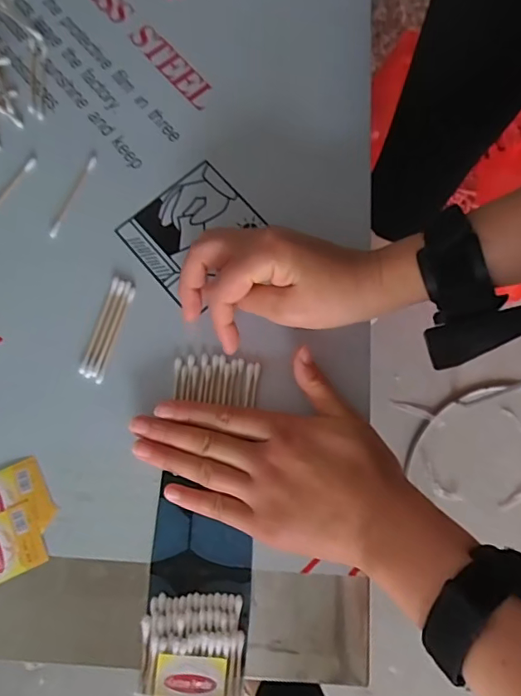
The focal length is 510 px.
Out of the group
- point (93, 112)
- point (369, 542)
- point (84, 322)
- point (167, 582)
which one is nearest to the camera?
point (369, 542)

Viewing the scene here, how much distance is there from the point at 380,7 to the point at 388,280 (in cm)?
76.6

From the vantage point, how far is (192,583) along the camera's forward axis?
31.1cm

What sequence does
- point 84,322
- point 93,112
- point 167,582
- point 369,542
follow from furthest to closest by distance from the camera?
point 93,112 > point 84,322 > point 167,582 > point 369,542

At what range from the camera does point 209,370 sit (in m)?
0.344

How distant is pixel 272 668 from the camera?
0.300 meters

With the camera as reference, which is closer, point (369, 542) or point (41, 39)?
point (369, 542)

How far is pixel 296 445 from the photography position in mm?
307

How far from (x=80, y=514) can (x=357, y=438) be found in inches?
7.11

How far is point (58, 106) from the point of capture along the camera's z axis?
0.408m

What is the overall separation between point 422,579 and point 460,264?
0.171m

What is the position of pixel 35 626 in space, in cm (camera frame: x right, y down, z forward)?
(-13.5, 16.6, 30.6)

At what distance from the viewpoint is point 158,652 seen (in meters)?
0.291

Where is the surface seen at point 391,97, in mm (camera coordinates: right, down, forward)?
(183, -349, 713)

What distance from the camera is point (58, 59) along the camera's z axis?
1.379 feet

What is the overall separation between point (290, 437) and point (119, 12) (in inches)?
15.17

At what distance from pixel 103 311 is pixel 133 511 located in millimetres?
136

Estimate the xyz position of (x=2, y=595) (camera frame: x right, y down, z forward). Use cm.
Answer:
(-15.7, 15.0, 31.1)

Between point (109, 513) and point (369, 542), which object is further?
point (109, 513)

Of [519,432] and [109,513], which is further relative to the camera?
[519,432]

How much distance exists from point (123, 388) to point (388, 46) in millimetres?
816

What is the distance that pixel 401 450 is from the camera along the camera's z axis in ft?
2.593

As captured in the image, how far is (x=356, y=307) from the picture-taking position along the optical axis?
0.314m
